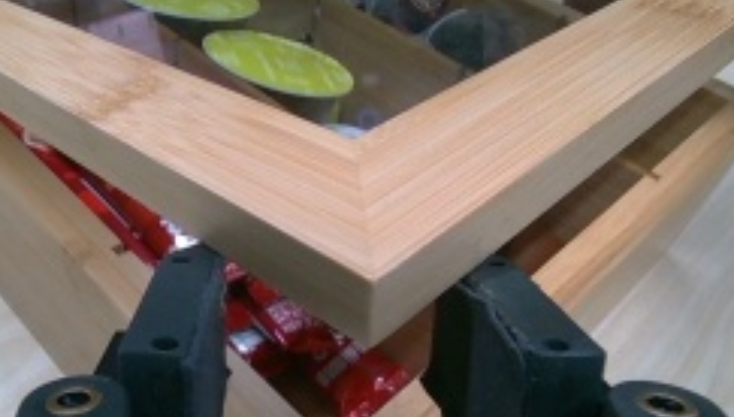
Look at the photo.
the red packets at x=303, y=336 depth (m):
0.19
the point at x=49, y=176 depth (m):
0.16
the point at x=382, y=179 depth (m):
0.09
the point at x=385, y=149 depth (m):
0.10
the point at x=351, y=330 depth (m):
0.08
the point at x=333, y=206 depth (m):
0.09
